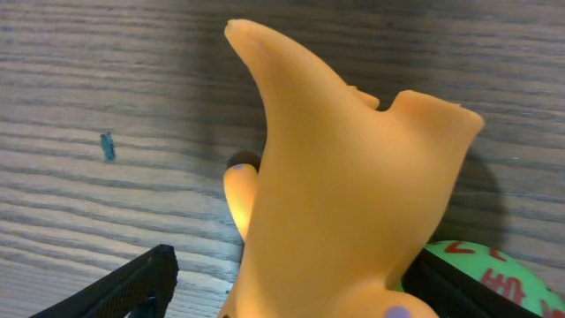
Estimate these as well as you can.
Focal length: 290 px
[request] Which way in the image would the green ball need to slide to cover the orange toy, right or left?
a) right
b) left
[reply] b) left
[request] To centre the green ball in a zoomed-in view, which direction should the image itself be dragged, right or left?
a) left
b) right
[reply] a) left
